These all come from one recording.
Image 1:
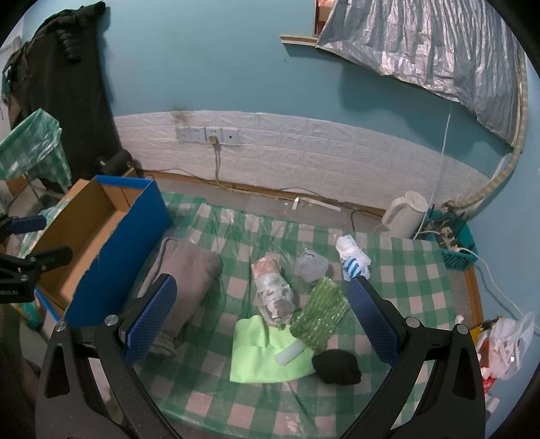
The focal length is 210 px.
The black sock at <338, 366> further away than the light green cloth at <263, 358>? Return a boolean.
false

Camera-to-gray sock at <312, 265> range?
Estimated at 32.0 centimetres.

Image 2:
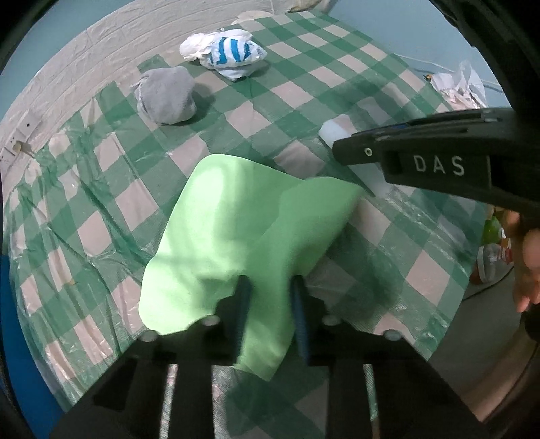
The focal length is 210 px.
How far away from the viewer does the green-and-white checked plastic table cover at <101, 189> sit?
Somewhere near 13.3 centimetres.

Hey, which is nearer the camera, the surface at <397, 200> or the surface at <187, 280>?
It looks like the surface at <187, 280> is nearer.

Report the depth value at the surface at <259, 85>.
The depth is 17.4 centimetres.

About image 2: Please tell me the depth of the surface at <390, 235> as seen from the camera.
That's 13.9 centimetres.

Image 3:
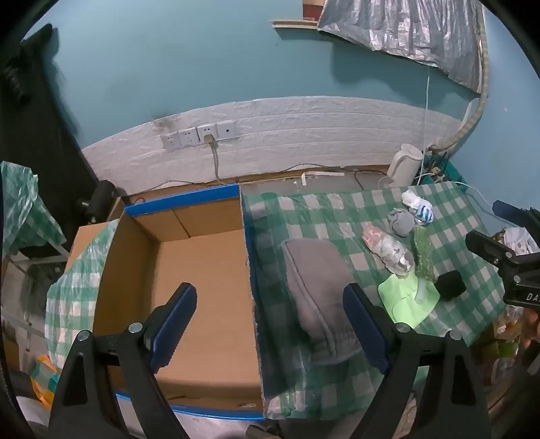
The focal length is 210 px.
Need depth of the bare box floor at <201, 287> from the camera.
Depth: 33.4 centimetres.

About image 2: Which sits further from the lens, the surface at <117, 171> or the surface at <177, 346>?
The surface at <117, 171>, it's more distant.

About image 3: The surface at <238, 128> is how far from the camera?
Approximately 79.3 centimetres.

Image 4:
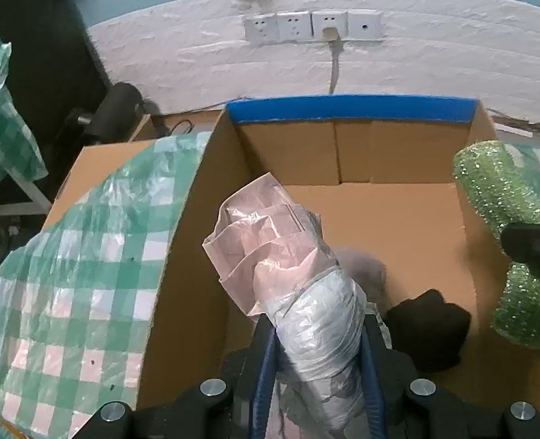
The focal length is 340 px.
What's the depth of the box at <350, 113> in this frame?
Its depth is about 27.6 centimetres.

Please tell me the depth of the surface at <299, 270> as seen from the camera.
The depth is 11.4 centimetres.

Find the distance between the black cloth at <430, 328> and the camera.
The camera is 23.0 centimetres from the black cloth at <430, 328>.

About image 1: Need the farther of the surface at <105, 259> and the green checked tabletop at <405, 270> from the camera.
The green checked tabletop at <405, 270> is more distant.

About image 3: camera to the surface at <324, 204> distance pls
About 40.8 centimetres from the camera.

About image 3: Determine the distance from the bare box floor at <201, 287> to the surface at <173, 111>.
About 72.2 centimetres apart.

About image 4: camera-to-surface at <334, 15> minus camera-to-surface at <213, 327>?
44.7 centimetres farther.

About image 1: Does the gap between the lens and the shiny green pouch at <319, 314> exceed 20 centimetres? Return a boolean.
true

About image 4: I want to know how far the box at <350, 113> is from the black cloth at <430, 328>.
Somewhere around 19.0 centimetres.

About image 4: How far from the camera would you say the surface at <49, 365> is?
The surface at <49, 365> sits about 29.2 centimetres away.

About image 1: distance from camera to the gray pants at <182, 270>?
I'd estimate 30.2 centimetres.

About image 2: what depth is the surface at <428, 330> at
Somewhere near 11.0 centimetres.

